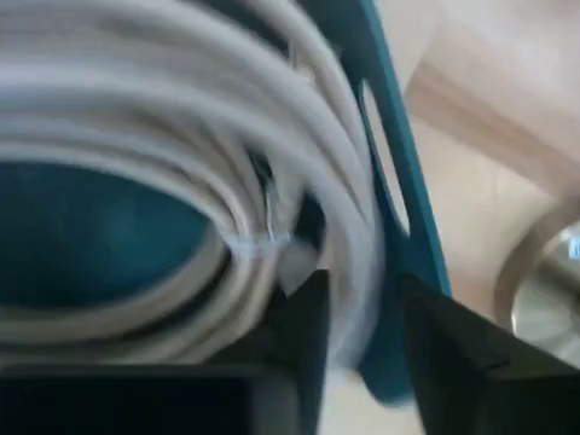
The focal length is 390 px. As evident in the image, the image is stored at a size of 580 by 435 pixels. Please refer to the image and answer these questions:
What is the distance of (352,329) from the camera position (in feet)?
0.418

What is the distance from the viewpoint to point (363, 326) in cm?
12.8

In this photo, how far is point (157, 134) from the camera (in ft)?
0.417

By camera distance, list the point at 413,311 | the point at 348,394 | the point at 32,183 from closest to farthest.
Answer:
the point at 413,311 → the point at 32,183 → the point at 348,394

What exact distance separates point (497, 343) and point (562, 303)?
162 millimetres

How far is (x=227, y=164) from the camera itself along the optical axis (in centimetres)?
13.2

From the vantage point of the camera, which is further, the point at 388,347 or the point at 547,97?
the point at 547,97

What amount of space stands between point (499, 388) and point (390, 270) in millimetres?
72

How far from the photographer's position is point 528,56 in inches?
6.65

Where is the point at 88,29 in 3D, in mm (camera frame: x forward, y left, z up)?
(107, 52, 49)

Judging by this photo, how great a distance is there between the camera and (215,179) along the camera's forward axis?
0.131 metres

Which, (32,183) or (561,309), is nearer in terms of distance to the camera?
(32,183)

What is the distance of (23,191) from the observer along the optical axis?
0.165 metres

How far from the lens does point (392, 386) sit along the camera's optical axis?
131 millimetres

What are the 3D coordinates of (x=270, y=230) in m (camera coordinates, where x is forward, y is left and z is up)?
(0.133, 0.006, -0.004)

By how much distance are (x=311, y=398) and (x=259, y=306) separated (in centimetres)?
7.4

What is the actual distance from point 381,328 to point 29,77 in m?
0.122
